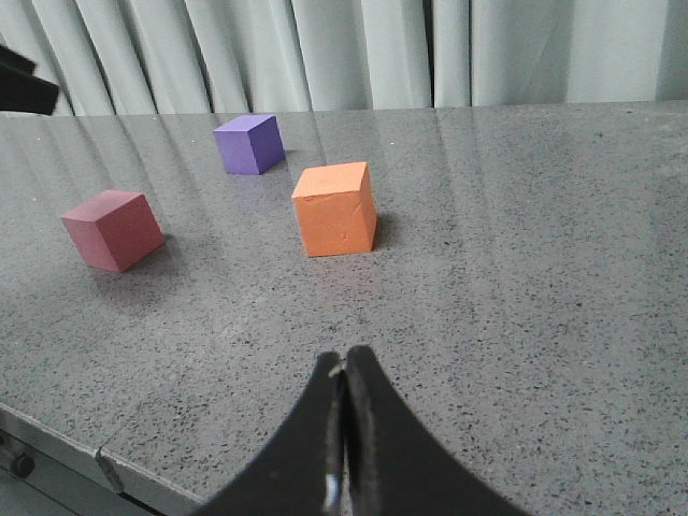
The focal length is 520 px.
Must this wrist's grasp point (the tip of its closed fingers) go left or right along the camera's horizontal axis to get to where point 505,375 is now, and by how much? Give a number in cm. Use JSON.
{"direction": "right", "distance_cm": 8.9}

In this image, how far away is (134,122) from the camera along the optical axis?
106.2 centimetres

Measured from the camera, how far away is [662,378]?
27.8cm

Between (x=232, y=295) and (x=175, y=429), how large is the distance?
0.441 feet

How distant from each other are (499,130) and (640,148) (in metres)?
0.158

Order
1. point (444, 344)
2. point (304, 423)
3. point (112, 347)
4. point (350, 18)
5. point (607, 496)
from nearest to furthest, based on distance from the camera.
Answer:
point (304, 423)
point (607, 496)
point (444, 344)
point (112, 347)
point (350, 18)

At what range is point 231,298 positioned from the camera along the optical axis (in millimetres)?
430

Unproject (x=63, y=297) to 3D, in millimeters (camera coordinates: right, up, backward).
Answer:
(-261, -46, -487)

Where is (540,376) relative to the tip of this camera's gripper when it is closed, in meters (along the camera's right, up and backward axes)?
(0.107, -0.041, -0.179)

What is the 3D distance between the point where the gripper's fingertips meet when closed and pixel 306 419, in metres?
0.034

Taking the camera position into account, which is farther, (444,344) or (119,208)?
(119,208)

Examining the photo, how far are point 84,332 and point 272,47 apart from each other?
0.583m

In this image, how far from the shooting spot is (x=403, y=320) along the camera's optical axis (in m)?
0.360

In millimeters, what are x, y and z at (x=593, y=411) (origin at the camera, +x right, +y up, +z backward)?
(125, -83, -270)

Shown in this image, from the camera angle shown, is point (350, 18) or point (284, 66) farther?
point (284, 66)

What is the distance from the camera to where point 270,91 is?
0.903 m

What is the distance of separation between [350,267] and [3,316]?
0.320 meters

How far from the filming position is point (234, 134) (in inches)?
25.25

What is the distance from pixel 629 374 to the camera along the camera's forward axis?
28.5 centimetres

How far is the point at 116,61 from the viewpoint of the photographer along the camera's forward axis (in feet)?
3.302

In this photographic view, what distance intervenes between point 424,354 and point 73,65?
1053 mm

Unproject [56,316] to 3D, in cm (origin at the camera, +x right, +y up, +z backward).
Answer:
(-25.2, -6.0, -46.0)

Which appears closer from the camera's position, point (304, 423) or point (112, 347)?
point (304, 423)

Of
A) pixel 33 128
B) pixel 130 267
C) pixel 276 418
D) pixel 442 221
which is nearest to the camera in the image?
pixel 276 418

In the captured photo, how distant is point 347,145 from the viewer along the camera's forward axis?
689 mm

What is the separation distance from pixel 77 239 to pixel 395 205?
30.8 cm

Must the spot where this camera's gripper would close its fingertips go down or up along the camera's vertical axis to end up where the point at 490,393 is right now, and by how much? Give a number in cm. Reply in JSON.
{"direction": "down", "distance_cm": 5.0}
